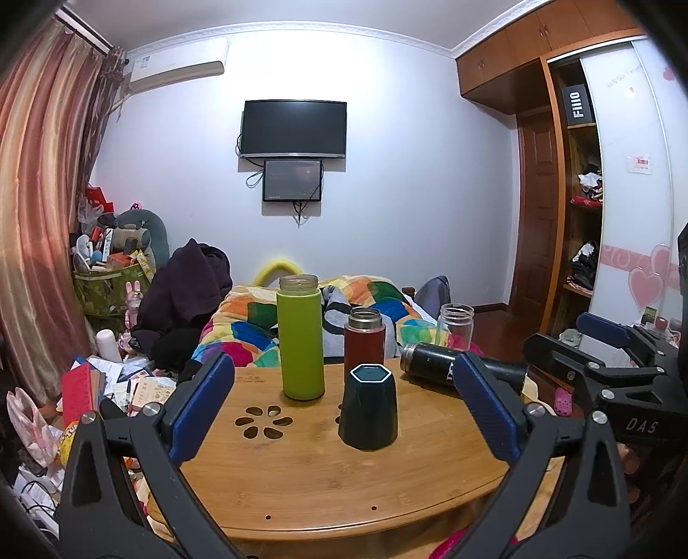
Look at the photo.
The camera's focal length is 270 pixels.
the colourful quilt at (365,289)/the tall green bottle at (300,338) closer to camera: The tall green bottle.
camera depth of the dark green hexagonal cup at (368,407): 0.258 meters.
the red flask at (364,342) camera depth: 0.361 meters.
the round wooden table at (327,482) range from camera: 0.212 meters.
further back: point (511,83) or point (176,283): Point (511,83).
